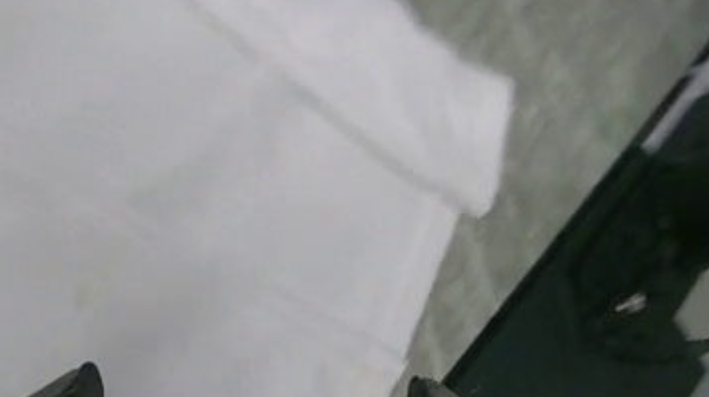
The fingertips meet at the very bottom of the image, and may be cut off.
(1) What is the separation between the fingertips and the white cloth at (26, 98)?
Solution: 205 mm
